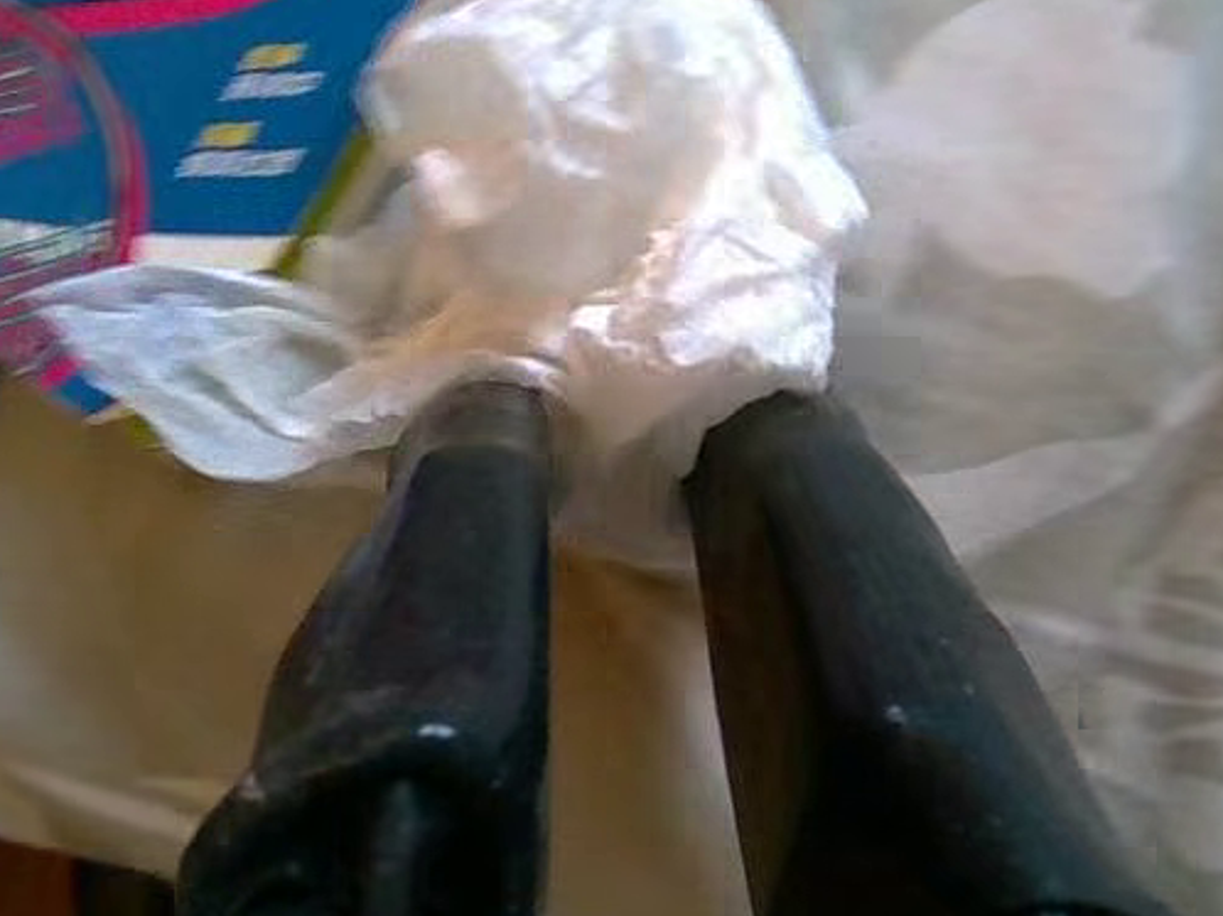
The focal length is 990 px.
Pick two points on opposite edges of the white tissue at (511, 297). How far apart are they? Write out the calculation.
Real size ≈ 6.7 cm
Edges: (318, 466), (790, 57)
Size in pixels = √((790 − 318)² + (466 − 57)²) = 625 px
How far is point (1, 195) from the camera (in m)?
0.111
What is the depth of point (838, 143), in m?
0.100
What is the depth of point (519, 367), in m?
0.094
